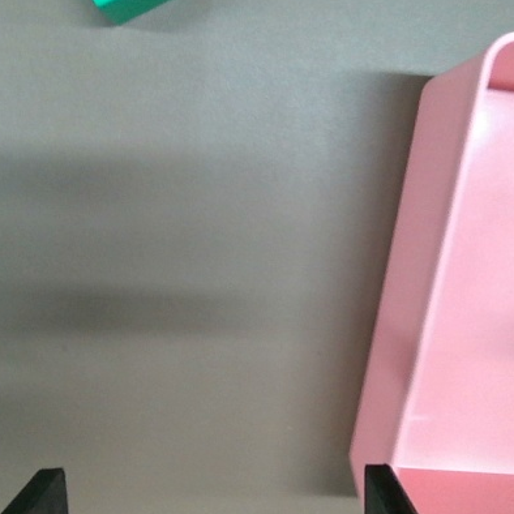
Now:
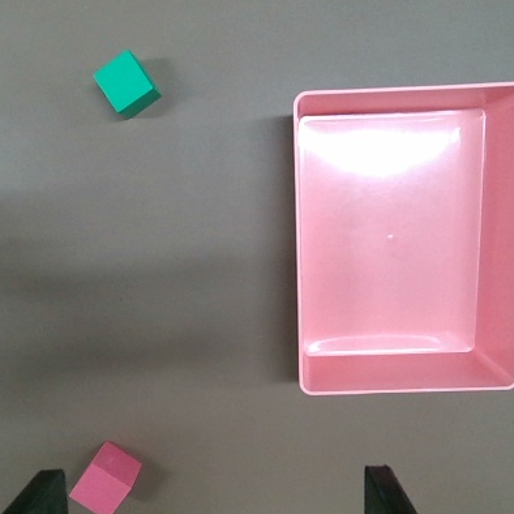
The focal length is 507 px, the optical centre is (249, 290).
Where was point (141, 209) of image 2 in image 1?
[118, 200]
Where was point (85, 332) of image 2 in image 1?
out of view
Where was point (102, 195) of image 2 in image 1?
[47, 164]
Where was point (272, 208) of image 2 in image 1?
[348, 231]
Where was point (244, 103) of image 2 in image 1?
[337, 36]
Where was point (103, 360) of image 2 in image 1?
[24, 439]
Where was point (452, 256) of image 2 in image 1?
out of view
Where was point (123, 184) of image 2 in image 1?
[89, 150]
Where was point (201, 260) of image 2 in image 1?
[213, 301]
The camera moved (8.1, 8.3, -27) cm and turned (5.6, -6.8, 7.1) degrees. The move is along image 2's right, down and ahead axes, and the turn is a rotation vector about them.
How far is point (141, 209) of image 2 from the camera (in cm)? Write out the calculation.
Same point in image 1: (118, 200)
Lens distortion: small
With the camera's turn undone = (118, 200) rotated by (-5.6, 6.8, -7.1) degrees = (175, 264)
Shift in y = 264 − 209 = 55 px
Pixels from centre = 264 − 290 = -26 px
Depth = (focal length × move down − pixels from centre × move ahead) ÷ shift = (507 × 8.3 − (-26) × (-27)) ÷ 55 = (4208.1 − 702) ÷ 55 = 3506.1 ÷ 55 = 63.7 cm
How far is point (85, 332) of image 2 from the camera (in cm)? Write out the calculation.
Same point in image 1: out of view, so can't triangulate
Depth ≈ 66.4 cm
